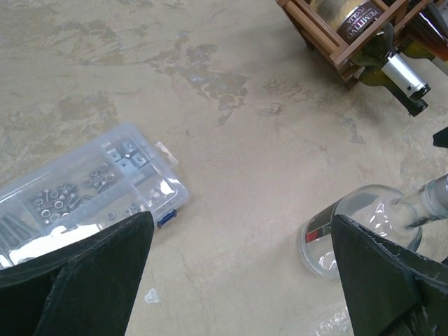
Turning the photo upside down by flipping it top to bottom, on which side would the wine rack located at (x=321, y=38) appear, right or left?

right

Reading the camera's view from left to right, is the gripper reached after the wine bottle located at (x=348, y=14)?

no

